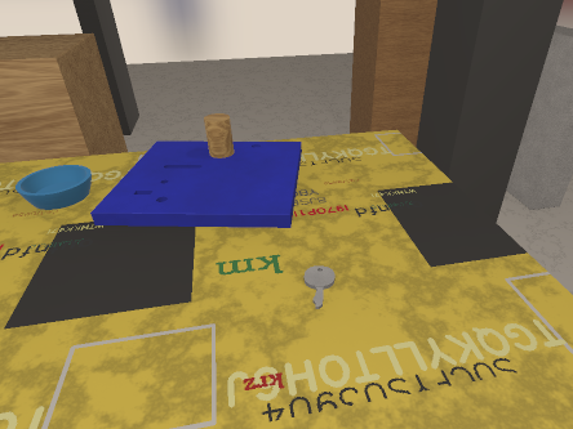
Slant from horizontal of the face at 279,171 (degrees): 0 degrees
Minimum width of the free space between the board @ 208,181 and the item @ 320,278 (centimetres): 6.3 centimeters
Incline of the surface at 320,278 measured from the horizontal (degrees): 0 degrees
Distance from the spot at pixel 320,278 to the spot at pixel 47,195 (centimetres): 27.7 centimeters
